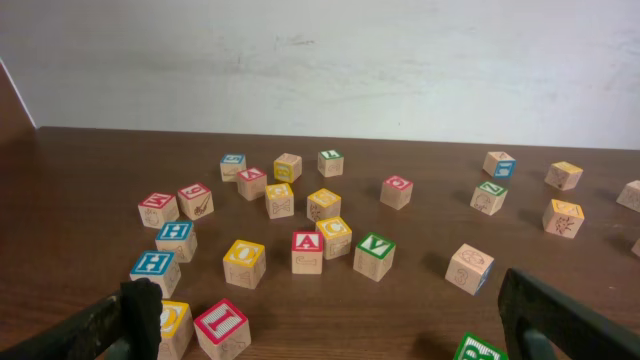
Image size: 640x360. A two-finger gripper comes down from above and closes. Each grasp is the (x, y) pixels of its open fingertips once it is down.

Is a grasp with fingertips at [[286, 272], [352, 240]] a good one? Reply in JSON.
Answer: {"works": true}

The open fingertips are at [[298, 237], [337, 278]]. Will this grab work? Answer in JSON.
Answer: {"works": true}

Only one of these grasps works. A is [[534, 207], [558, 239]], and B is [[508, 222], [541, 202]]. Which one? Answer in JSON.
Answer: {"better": "A", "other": "misses"}

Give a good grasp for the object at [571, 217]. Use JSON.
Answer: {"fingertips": [[534, 218], [584, 230]]}

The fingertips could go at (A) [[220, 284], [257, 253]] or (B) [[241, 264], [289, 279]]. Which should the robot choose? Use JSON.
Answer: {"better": "A", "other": "finger_hits_object"}

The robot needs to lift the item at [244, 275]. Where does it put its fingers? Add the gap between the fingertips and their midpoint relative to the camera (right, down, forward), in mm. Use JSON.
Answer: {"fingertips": [[222, 264], [271, 277]], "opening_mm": 53, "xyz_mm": [-73, 88, 317]}

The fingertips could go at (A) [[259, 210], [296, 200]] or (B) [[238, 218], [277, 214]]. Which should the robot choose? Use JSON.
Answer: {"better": "A", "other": "finger_hits_object"}

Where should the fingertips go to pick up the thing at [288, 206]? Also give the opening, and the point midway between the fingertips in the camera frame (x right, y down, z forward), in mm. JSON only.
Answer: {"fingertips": [[258, 210], [299, 204]], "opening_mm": 52, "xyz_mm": [-52, 33, 411]}

